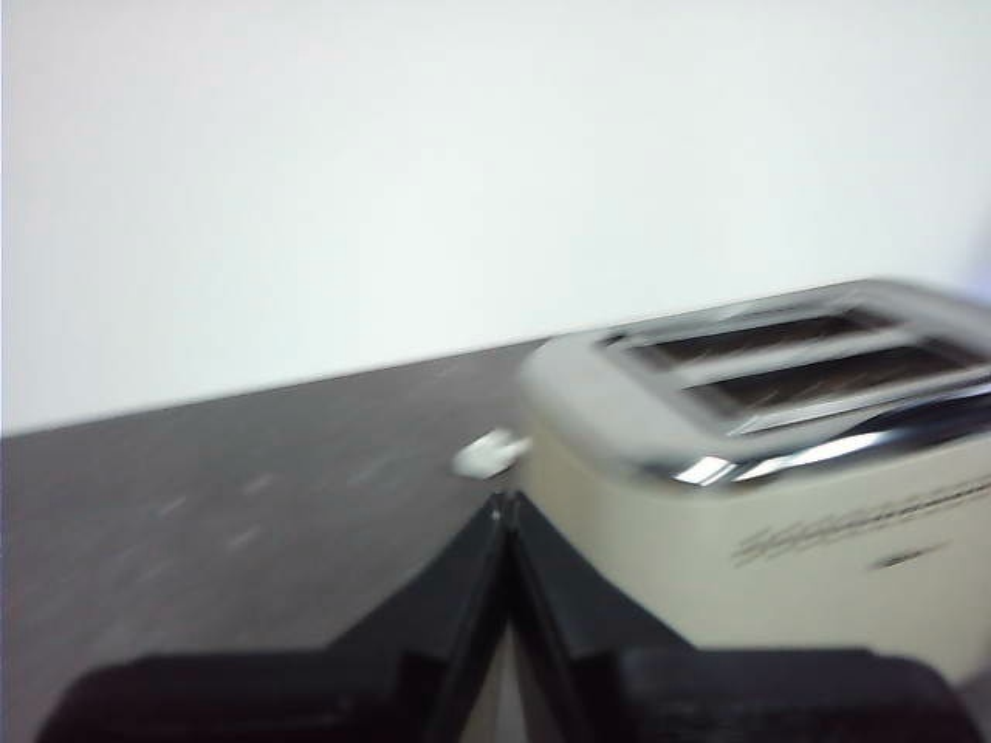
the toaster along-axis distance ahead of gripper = 11.1 centimeters
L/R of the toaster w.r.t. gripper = right
